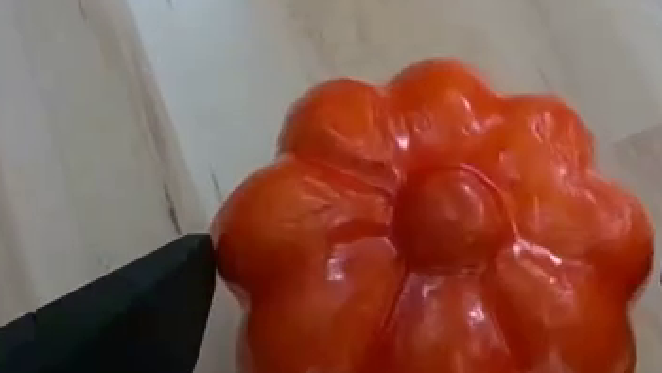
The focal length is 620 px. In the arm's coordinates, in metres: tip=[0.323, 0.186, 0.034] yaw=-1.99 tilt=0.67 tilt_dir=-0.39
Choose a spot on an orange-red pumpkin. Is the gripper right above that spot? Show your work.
Orange-red pumpkin: at (435, 266)
Going straight down, the gripper lands at: (455, 267)
Gap right in the picture ≈ -0.004 m
Gap up in the picture ≈ -0.001 m
Picture right, in the arm's axes = (cos(yaw), sin(yaw)) = (cos(-1.99), sin(-1.99)) = (-0.407, -0.913)
Picture up, in the arm's axes = (-sin(yaw), cos(yaw)) = (0.913, -0.407)
Move = gap right × picture right + gap up × picture up = -0.004 × (-0.407, -0.913) + (-0.001) × (0.913, -0.407) = (0.001, 0.004) m
Target = tip + move = (0.323, 0.186) + (0.001, 0.004) = (0.324, 0.190) m
Distance to move = √(0.001² + 0.004²) = 0.004 m
Lined up (within 0.02 m)? 0.004 < 0.02, so yes
